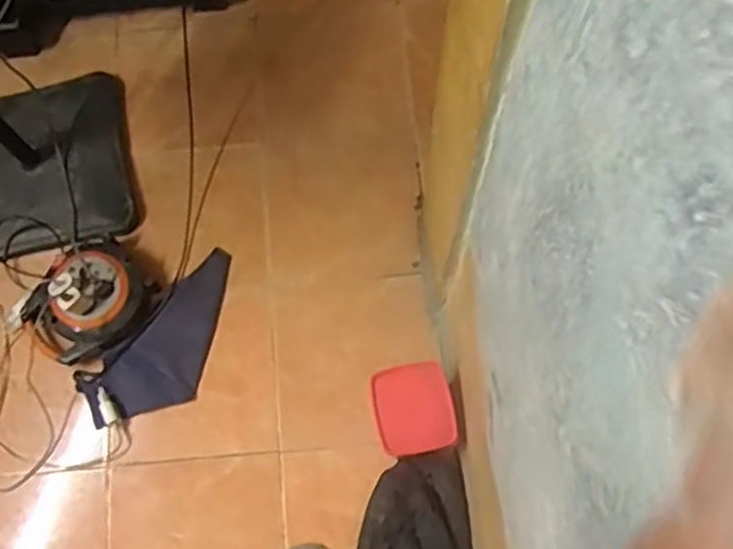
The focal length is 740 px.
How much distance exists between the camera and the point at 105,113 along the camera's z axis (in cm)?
150.2

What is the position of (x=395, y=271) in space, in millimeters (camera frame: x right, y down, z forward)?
(54, -7, 1406)

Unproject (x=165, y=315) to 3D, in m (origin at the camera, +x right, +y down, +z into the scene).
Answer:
(-0.374, 0.076, 1.364)

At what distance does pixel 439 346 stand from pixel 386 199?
0.306 meters

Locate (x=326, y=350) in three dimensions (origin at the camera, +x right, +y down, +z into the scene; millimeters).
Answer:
(-73, 140, 1366)

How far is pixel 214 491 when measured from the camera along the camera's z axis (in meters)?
1.284

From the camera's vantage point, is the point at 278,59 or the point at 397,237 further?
the point at 278,59

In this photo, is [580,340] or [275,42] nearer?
[580,340]

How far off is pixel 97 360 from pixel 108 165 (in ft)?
1.296

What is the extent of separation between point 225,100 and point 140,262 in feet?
1.270

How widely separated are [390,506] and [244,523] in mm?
251

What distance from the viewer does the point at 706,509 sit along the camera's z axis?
278mm

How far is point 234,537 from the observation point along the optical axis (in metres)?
1.256

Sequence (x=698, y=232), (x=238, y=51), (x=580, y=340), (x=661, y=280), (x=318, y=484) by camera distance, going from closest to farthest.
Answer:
(x=698, y=232) < (x=661, y=280) < (x=580, y=340) < (x=318, y=484) < (x=238, y=51)

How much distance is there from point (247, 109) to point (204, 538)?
83.7cm

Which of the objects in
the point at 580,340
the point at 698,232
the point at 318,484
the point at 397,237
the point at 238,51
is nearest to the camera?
the point at 698,232

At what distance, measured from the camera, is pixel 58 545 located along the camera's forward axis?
1258 millimetres

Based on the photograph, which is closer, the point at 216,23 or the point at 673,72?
the point at 673,72

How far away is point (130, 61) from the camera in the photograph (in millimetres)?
1570

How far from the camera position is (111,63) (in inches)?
61.93

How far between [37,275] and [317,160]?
59.5 cm

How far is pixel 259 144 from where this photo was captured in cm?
150.7

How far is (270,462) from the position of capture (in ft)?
4.243
